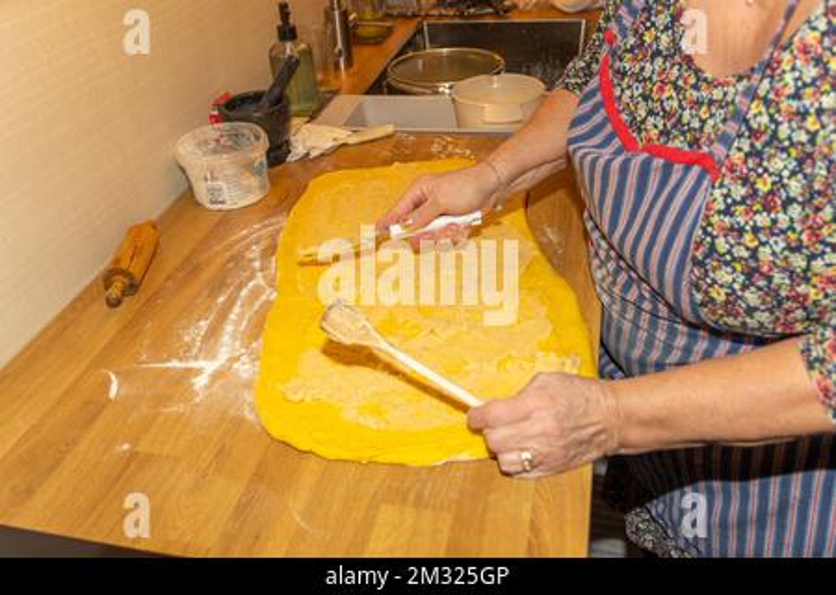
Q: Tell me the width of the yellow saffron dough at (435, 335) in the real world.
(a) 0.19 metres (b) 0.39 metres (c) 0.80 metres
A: (b)
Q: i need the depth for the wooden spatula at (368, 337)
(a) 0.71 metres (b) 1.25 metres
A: (b)
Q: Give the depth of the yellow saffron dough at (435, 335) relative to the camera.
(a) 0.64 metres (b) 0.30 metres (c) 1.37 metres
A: (c)
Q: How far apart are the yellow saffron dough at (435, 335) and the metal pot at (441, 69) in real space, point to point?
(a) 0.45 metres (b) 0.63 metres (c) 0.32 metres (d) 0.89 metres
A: (d)
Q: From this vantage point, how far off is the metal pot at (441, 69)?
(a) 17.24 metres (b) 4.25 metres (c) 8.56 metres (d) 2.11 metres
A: (d)
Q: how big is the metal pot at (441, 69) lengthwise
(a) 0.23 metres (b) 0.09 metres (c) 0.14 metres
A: (a)
